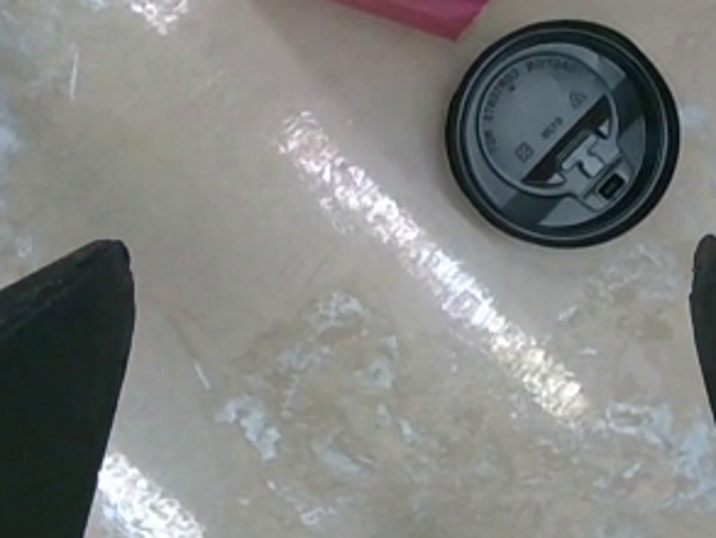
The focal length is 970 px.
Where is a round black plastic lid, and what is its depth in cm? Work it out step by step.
Position in the image: (560, 140)
Endpoints: (448, 134), (680, 134)
Size in pixels = 680 - 448 = 232 px
True size: about 9.5 cm
Depth = focal length * true size / size in pixels = 970 * 9.5 / 232 = 39.7 cm
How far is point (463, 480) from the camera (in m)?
0.407
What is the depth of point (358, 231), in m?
0.413
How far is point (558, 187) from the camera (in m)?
0.400
